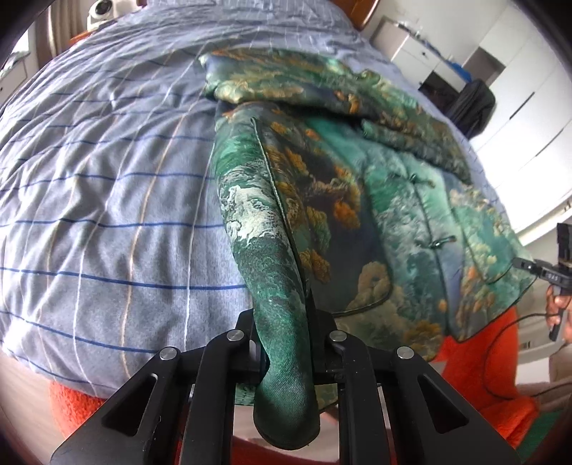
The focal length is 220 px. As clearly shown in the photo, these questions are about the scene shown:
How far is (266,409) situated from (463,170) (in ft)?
1.656

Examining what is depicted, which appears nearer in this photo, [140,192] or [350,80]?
[140,192]

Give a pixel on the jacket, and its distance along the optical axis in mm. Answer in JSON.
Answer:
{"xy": [375, 200], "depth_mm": 215}

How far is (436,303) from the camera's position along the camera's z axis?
0.603 feet

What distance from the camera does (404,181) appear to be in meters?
0.251

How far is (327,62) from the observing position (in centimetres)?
35.8

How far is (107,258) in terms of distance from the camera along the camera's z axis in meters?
0.135

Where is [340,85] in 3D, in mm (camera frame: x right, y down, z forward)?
(82, -229, 271)

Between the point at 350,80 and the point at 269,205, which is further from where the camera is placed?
the point at 350,80

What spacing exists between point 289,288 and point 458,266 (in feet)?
0.794

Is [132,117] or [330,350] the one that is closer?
[330,350]

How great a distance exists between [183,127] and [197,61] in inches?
8.06

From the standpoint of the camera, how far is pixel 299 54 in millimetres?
341

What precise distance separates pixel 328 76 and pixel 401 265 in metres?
0.303

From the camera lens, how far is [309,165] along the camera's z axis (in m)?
0.195

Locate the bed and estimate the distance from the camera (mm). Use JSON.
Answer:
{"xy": [107, 186], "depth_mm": 159}

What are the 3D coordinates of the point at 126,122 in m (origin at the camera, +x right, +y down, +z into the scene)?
(-0.195, -0.141, 0.190)

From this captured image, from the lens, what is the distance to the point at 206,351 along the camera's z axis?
0.219 feet

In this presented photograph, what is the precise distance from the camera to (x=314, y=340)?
0.255 feet
